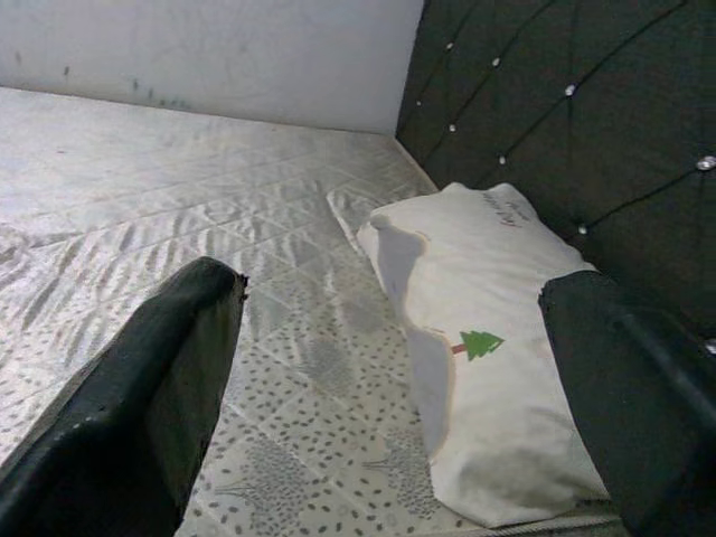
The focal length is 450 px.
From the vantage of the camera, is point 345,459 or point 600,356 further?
point 345,459

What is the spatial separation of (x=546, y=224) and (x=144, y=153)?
0.904 m

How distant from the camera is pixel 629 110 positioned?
0.665m

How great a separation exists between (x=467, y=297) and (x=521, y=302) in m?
0.065

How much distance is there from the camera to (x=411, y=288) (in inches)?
25.22

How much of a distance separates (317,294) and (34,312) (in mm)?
385

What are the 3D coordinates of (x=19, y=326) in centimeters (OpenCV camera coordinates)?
(-42.2, 7.7, 56.4)

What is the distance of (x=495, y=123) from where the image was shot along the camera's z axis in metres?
0.990

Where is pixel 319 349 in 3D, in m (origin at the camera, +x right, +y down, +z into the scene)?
(-0.057, 0.119, 0.637)

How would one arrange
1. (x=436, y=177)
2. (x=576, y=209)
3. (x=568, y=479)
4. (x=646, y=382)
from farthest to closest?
(x=436, y=177) → (x=576, y=209) → (x=568, y=479) → (x=646, y=382)

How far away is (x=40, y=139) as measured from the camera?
3.418ft

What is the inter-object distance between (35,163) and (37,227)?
0.274 metres

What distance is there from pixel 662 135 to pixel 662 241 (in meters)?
0.141

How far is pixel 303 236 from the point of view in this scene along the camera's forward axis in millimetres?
891

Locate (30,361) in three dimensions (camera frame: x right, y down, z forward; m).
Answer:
(-0.378, 0.112, 0.521)

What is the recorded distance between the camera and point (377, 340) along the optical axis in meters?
0.682

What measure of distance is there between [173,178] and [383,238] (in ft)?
1.702

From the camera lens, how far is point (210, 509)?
425 millimetres

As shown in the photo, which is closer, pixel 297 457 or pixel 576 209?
pixel 297 457

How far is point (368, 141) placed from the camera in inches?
57.85

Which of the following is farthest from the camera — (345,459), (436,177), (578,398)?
(436,177)

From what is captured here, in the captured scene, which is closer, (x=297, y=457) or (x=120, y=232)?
(x=297, y=457)

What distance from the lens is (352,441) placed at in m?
0.522
